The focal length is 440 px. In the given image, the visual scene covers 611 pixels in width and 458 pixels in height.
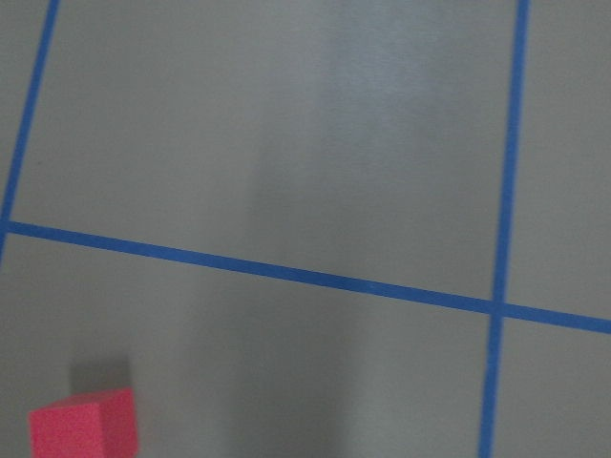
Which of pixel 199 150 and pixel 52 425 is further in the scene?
pixel 199 150

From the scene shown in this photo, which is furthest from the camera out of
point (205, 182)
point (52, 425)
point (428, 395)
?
point (205, 182)

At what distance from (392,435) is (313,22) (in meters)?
0.33

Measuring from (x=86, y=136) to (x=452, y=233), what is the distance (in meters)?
0.31

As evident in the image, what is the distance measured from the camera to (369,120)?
1.155 ft

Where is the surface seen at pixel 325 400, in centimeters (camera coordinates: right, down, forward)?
(1.5, 13.2, 33.5)

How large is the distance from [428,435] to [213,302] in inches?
7.51

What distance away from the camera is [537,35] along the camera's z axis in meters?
0.35

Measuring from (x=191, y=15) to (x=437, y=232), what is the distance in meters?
0.27

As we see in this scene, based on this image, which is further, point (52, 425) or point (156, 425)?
point (156, 425)

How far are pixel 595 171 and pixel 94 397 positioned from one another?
0.41 meters

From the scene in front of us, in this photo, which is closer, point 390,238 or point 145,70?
point 390,238

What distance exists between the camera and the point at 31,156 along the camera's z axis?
1.227ft

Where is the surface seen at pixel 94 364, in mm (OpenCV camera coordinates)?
(-168, 109, 351)

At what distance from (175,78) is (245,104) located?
6.5 cm

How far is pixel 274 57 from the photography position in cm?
36.4

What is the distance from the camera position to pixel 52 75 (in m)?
0.38

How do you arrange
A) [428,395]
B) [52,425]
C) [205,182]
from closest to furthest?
[52,425] < [428,395] < [205,182]

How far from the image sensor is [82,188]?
36.7 centimetres

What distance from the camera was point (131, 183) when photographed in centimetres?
36.4

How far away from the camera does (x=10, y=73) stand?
0.38m

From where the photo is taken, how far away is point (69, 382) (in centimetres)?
35.2

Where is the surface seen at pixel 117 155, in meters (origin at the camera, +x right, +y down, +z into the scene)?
(-0.157, -0.060, 0.367)
